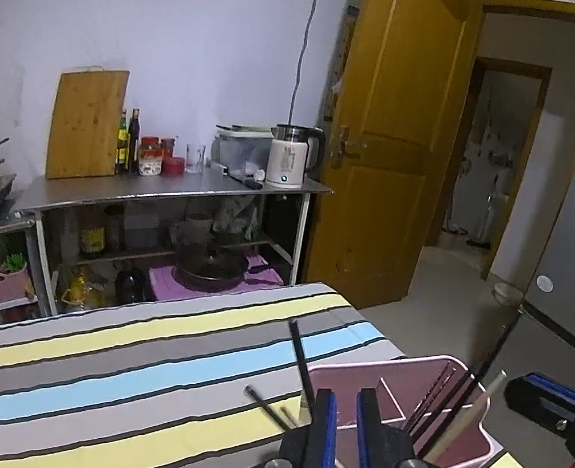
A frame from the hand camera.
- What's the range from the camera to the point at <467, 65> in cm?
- The depth is 161 centimeters.
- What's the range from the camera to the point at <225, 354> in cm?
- The depth is 45 centimeters.
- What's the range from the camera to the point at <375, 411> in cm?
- The depth is 9 centimeters.
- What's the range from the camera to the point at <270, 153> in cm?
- The depth is 132 centimeters.
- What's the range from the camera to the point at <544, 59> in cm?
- The depth is 207 centimeters.
